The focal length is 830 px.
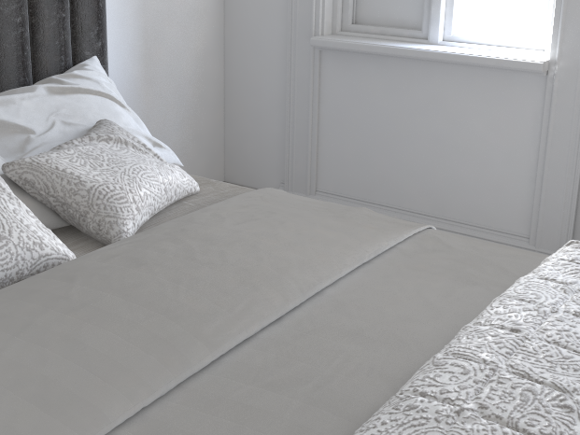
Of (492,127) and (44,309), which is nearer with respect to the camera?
(44,309)

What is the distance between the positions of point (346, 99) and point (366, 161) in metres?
0.30

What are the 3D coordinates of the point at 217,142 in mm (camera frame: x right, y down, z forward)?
(-378, -391, 4282)

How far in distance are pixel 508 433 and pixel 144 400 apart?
0.57m

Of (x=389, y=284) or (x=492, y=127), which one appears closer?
(x=389, y=284)

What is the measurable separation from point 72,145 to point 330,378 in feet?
3.77

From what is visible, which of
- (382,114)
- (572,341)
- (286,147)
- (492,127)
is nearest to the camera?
(572,341)

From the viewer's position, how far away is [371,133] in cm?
381

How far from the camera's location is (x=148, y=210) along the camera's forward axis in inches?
85.3

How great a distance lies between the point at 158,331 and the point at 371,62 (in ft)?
8.10

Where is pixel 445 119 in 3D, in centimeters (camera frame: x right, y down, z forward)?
(67, -42, 358)

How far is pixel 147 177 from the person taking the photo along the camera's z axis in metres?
2.22

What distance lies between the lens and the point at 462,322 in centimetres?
165

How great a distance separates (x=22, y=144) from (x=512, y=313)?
149cm

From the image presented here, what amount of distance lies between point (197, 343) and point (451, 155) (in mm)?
2340

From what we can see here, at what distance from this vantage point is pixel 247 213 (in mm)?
2116

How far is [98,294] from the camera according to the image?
1.61 meters

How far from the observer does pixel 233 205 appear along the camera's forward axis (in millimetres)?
2202

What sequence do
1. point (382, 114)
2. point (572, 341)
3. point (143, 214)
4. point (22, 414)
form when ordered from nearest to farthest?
point (22, 414) → point (572, 341) → point (143, 214) → point (382, 114)

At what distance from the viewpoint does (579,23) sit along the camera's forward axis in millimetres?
3134

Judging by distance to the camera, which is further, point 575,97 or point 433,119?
point 433,119

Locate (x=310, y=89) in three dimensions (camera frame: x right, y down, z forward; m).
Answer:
(0.10, -0.61, 3.91)

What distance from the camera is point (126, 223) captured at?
6.75 feet
